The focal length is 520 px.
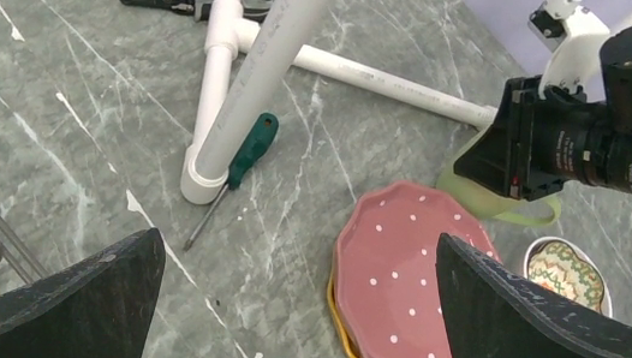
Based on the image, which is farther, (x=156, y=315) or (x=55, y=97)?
(x=55, y=97)

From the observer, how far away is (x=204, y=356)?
1.303 ft

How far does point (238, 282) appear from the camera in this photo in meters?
0.437

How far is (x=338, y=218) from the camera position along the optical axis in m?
0.509

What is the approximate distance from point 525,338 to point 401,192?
0.410m

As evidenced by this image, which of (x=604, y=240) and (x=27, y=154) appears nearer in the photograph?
(x=27, y=154)

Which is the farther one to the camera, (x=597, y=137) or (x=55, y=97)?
(x=55, y=97)

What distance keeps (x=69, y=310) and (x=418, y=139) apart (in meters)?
0.544

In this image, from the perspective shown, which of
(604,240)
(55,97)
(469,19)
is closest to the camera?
(55,97)

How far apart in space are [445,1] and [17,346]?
79.6 cm

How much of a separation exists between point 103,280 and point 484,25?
79.0cm

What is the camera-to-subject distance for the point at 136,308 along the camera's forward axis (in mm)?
129

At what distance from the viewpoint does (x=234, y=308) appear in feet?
1.394

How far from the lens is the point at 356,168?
54.8cm

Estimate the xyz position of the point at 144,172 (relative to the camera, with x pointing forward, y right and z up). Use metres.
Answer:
(0.453, -0.149, 0.006)

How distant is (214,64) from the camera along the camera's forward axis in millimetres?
503

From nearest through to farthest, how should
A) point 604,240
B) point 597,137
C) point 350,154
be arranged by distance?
point 597,137 → point 350,154 → point 604,240

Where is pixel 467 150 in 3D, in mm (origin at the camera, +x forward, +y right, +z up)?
(491, 144, 27)

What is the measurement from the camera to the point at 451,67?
0.703 metres

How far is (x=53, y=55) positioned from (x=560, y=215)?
0.593 metres

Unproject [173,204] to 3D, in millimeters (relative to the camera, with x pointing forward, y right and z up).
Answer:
(448, -123, -22)

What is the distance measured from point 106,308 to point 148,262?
0.029 m

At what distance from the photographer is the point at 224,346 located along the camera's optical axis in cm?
40.6
